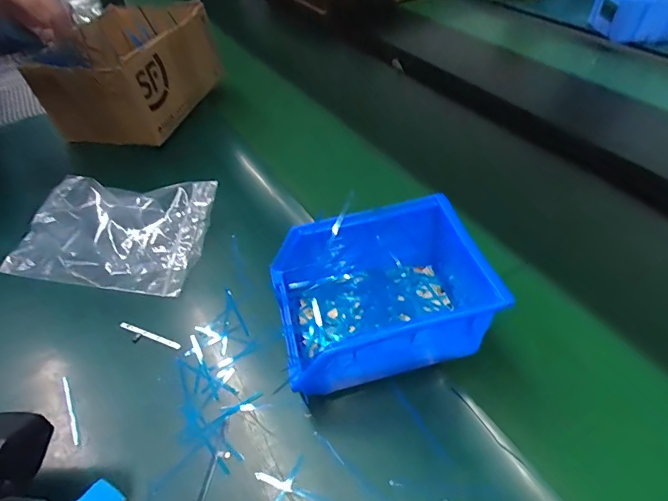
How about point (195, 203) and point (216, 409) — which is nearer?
point (216, 409)

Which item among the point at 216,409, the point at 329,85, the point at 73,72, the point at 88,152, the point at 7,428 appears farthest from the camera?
the point at 329,85

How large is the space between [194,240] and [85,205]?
0.489ft

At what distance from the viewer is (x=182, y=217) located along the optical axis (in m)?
0.403

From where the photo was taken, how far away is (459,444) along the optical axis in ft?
0.866

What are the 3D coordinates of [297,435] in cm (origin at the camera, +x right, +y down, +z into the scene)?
(-2.4, 12.1, 27.7)

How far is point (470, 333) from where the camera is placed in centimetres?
27.5

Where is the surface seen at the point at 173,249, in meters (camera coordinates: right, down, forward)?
(-0.146, -0.001, 0.385)

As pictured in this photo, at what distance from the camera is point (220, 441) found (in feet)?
0.909

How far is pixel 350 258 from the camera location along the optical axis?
33.3 centimetres

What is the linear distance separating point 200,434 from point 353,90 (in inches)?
40.47

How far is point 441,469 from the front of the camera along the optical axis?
0.841 ft

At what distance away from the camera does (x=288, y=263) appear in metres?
0.323

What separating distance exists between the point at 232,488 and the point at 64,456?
0.119 m

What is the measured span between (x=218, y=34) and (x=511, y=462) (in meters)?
0.677

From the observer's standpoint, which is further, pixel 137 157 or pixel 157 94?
pixel 137 157

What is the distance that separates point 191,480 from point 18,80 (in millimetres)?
752

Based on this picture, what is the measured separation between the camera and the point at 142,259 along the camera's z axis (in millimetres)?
382

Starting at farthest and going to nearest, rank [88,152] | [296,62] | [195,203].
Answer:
[296,62] → [88,152] → [195,203]

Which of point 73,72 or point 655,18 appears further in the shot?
point 655,18

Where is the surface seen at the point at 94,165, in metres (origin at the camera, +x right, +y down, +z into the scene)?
(-0.347, -0.123, 0.612)

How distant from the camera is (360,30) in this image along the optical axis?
1.040 m

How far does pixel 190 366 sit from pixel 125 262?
130mm
